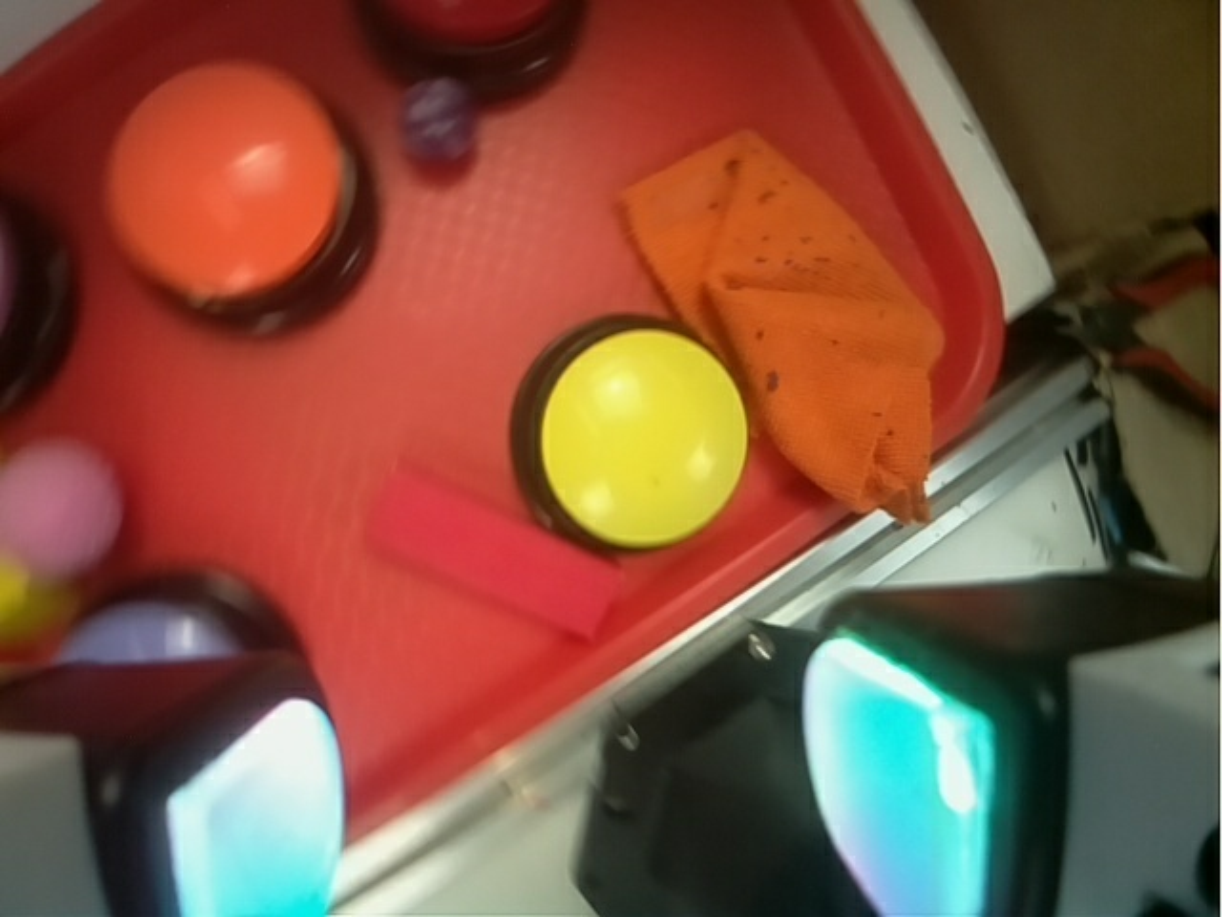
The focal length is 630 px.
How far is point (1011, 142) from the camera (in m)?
0.269
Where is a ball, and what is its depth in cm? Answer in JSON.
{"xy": [440, 119], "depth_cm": 20.5}
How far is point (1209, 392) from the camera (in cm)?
25.7
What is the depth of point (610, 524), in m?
0.214
